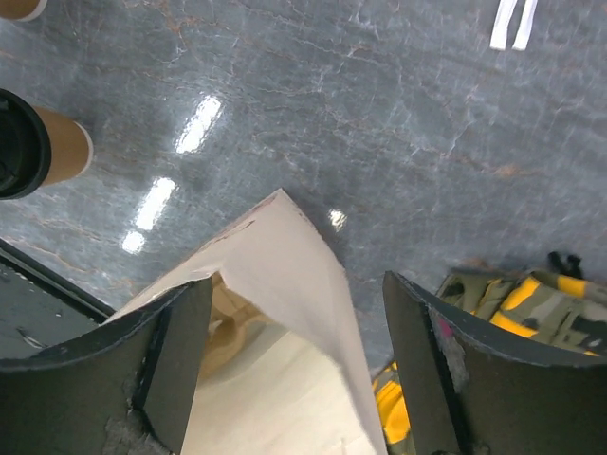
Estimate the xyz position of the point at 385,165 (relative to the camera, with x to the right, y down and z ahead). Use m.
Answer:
(0.086, -0.065, 0.380)

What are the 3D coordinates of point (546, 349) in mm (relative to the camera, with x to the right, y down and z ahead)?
(49, 24, 73)

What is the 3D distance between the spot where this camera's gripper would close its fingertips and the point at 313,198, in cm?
24.7

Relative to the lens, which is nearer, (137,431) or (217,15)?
(137,431)

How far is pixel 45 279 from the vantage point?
42.2 cm

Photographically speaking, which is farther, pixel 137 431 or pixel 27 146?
pixel 27 146

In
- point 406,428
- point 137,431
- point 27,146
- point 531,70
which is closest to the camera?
point 137,431

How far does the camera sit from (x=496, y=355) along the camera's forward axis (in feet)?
0.220

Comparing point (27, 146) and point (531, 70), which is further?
point (531, 70)

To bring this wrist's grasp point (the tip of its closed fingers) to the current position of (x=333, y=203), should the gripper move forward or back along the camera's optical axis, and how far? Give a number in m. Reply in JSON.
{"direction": "forward", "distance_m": 0.241}

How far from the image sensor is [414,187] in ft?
1.258

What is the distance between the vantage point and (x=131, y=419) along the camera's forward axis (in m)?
0.078

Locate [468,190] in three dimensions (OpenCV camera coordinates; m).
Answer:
(0.172, -0.040, 0.382)

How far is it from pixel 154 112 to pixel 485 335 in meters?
0.381

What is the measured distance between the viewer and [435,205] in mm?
386

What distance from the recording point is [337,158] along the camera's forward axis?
0.381 metres

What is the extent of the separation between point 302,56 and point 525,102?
226 millimetres

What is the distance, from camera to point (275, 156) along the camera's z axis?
0.383 meters

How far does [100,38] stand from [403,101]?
12.20 inches

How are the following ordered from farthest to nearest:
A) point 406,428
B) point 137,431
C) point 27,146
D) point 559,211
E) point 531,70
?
point 406,428
point 559,211
point 531,70
point 27,146
point 137,431

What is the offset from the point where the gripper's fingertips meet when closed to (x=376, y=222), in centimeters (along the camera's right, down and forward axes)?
(8.0, -2.7, 24.3)

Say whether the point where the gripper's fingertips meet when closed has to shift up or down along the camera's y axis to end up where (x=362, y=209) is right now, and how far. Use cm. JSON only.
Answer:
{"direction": "up", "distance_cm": 4.0}

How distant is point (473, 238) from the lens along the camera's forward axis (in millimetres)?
391

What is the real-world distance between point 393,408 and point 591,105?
37.4 cm

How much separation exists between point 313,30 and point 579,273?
0.371m

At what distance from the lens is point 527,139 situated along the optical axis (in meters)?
0.370

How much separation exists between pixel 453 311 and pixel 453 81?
32.8 cm
